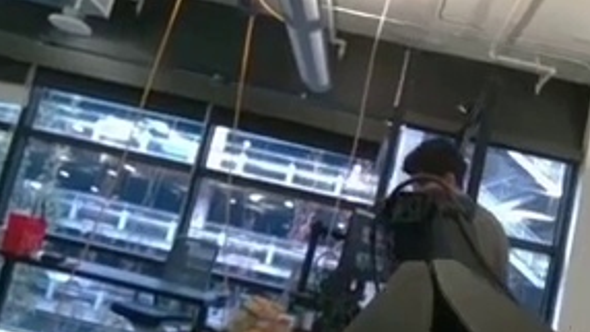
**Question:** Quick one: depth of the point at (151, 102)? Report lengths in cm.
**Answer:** 495.6 cm from the camera.

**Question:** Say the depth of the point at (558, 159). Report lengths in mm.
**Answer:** The point at (558, 159) sits about 4551 mm away.

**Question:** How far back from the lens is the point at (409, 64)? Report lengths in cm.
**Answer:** Roughly 479.2 cm from the viewpoint.

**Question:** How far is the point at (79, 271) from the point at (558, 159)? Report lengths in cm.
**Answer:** I'd say 336.2 cm.

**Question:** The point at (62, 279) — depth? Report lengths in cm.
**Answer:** I'd say 477.4 cm.

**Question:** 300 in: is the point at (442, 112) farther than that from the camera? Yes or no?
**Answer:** No.

